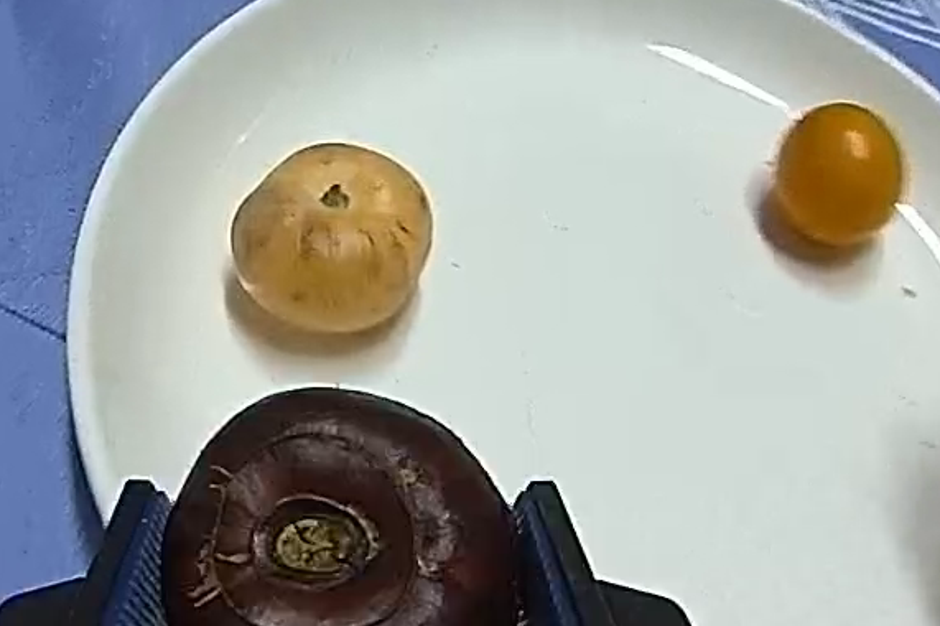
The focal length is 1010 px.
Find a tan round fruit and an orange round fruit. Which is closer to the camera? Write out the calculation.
Tan round fruit: at (333, 236), depth: about 21.0 cm
Orange round fruit: at (835, 173), depth: about 23.7 cm
Comparison: 21.0 < 23.7
Closer: tan round fruit
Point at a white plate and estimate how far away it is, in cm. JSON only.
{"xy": [506, 55], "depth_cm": 28.7}
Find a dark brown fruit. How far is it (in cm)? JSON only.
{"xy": [341, 560], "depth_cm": 10.7}
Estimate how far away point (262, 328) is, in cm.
22.9
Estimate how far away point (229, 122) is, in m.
0.25
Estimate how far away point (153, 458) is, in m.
0.19
